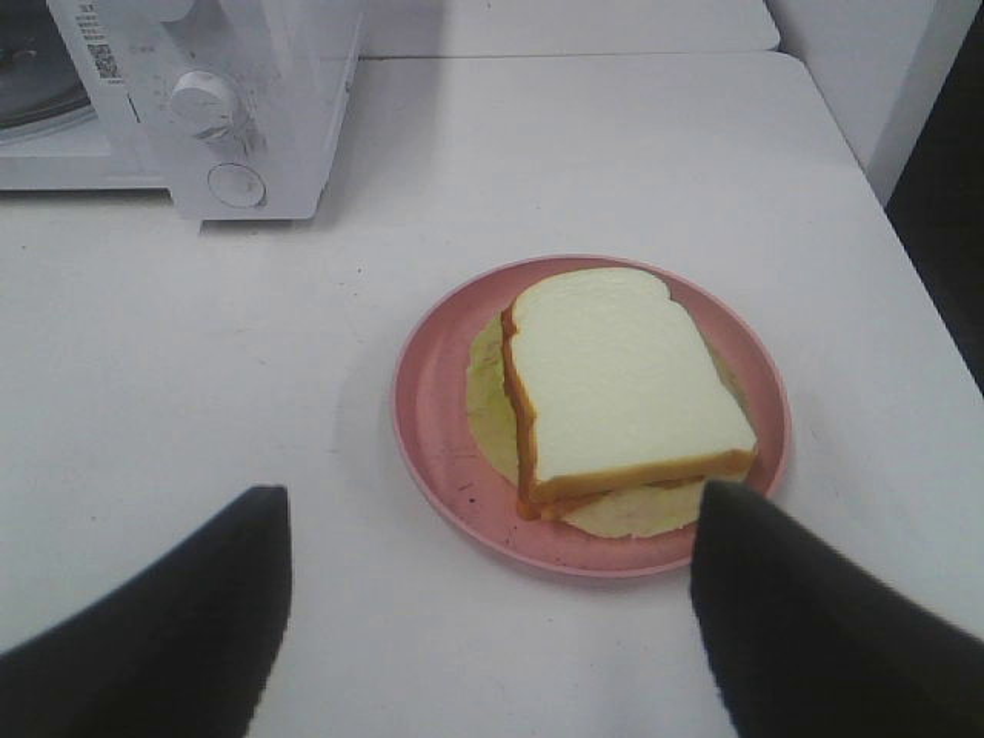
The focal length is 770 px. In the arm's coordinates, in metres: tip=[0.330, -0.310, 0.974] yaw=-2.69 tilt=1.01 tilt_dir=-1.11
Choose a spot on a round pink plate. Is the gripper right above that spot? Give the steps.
Round pink plate: at (438, 423)
Spot straight below the gripper: below the picture
Offset right in the picture: about -0.025 m
Offset up in the picture: about 0.167 m
Picture right, in the arm's axes = (cos(yaw), sin(yaw)) = (cos(-2.69), sin(-2.69)) = (-0.900, -0.436)
Picture up, in the arm's axes = (-sin(yaw), cos(yaw)) = (0.436, -0.900)
Move = offset right * picture right + offset up * picture up = -0.025 * (-0.900, -0.436) + 0.167 * (0.436, -0.900) = (0.095, -0.139) m
Goal = tip + move = (0.330, -0.310) + (0.095, -0.139) = (0.425, -0.449) m
Distance to move = sqrt(0.095^2 + (-0.139)^2) = 0.168 m
Lined up (within 0.02 m)? 0.168 >= 0.02, so no
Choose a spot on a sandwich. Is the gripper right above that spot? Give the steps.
Sandwich: at (623, 386)
Spot straight below the gripper: below the picture
Offset right in the picture: about 0.067 m
Offset up in the picture: about 0.160 m
Picture right, in the arm's axes = (cos(yaw), sin(yaw)) = (cos(-2.69), sin(-2.69)) = (-0.900, -0.436)
Picture up, in the arm's axes = (-sin(yaw), cos(yaw)) = (0.436, -0.900)
Move = offset right * picture right + offset up * picture up = 0.067 * (-0.900, -0.436) + 0.160 * (0.436, -0.900) = (0.009, -0.173) m
Goal = tip + move = (0.330, -0.310) + (0.009, -0.173) = (0.339, -0.483) m
Distance to move = sqrt(0.009^2 + (-0.173)^2) = 0.173 m
Lined up (within 0.02 m)? 0.173 >= 0.02, so no
